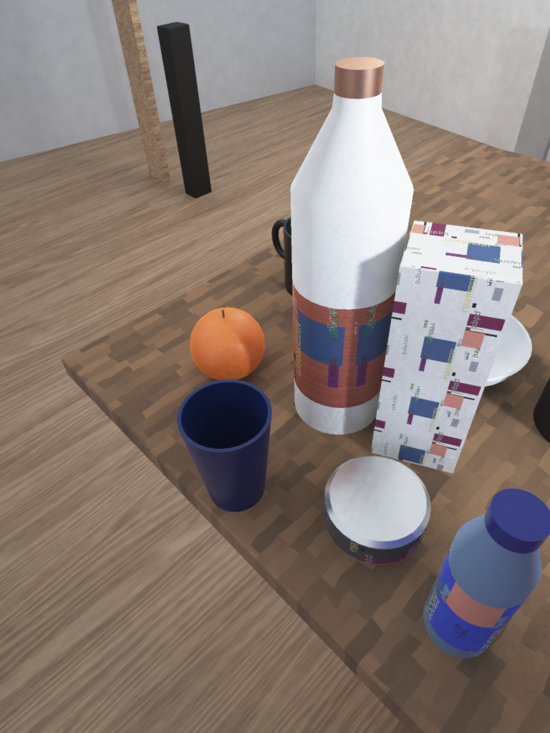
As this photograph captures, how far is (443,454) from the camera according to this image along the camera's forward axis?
0.437 meters

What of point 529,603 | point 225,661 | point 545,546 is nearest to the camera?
point 529,603

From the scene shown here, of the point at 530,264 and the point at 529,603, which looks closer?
the point at 529,603

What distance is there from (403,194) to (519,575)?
243mm

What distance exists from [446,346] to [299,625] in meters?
0.892

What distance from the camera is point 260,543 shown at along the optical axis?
41.1 cm

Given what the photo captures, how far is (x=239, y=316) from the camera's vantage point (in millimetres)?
514

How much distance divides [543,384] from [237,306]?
0.368 meters

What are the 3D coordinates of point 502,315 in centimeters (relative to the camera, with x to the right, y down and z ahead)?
(15.0, -3.4, 32.6)

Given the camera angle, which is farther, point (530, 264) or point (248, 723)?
point (248, 723)

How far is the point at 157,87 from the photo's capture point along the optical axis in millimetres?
3254

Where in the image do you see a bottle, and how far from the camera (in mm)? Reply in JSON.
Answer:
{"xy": [346, 253], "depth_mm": 347}

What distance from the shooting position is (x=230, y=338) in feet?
1.633

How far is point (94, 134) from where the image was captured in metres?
3.201

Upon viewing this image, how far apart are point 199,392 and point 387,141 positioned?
22.9cm

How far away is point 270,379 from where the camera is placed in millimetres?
547

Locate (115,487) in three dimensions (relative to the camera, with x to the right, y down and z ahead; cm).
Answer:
(-42.2, 32.1, 130.9)

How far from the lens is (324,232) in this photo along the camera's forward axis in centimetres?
34.2

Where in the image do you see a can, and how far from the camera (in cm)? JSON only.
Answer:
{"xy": [376, 510], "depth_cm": 39.0}
